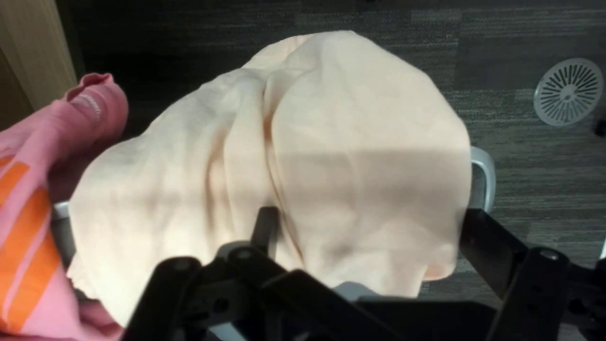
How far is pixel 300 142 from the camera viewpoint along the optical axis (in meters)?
0.16

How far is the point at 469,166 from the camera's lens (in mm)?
154

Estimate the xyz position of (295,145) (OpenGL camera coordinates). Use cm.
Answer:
(-0.4, 1.2, -15.6)

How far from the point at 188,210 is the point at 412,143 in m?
0.11

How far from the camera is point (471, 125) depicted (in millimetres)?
1284

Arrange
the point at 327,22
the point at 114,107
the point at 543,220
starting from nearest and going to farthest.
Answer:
1. the point at 114,107
2. the point at 327,22
3. the point at 543,220

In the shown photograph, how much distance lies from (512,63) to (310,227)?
132.6cm

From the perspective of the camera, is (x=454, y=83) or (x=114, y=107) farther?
(x=454, y=83)

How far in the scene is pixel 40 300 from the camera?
0.18 metres

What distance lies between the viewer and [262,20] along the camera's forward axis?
114.6 centimetres

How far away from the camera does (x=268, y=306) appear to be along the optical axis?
93 millimetres

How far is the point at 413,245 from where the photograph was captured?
159 mm

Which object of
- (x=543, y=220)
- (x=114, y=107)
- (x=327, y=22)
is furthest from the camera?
(x=543, y=220)

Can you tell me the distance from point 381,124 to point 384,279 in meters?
0.07

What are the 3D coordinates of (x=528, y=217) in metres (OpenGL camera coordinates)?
(0.906, -0.183, -1.405)

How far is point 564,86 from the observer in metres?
1.23

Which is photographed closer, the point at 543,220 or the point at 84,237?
the point at 84,237

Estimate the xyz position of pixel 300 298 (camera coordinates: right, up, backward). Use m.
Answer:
(-0.001, -0.032, -0.087)

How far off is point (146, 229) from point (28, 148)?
0.253 ft

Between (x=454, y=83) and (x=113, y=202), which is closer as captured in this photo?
(x=113, y=202)

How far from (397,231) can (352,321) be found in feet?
0.29

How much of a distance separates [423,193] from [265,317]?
0.09 m

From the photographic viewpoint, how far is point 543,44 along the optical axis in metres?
1.17
